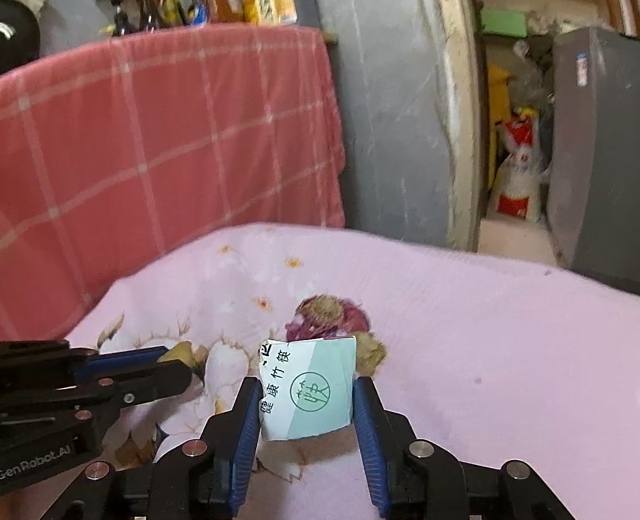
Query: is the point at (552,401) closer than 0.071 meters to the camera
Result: no
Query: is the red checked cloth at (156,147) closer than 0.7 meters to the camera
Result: yes
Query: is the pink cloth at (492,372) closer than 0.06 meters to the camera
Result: no
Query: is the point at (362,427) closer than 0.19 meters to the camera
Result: yes
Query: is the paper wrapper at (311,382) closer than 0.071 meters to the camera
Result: no
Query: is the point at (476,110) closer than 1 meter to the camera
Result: yes
